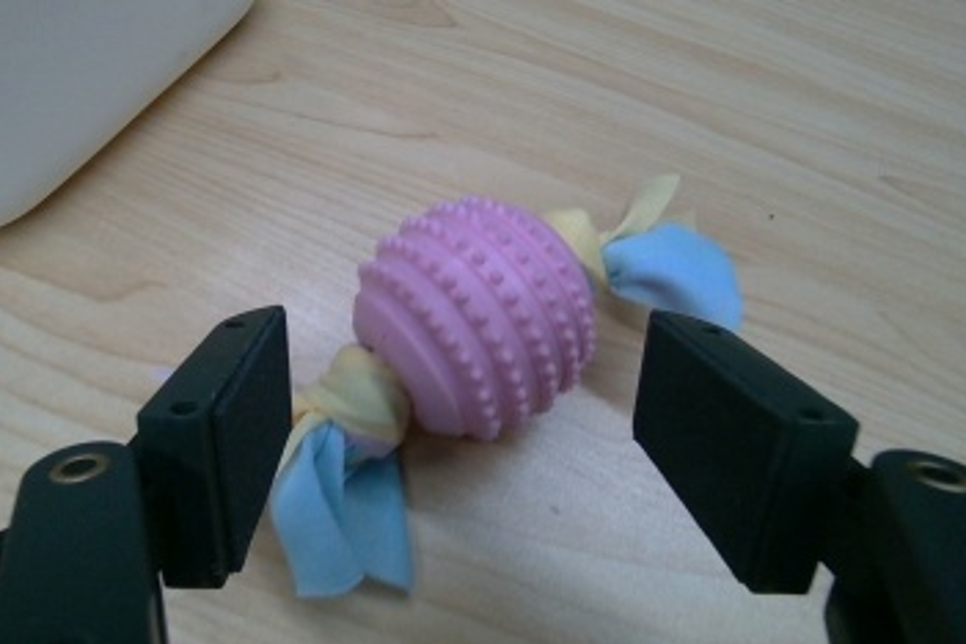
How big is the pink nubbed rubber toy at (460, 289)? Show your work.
Physical size: about 5.3 cm
Edge pixels: (409, 218), (546, 407)
Size in pixels = sqrt((546 - 409)^2 + (407 - 218)^2) = 233 px
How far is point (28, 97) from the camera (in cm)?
16.5
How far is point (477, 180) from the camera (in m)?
0.207
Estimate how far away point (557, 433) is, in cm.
16.4
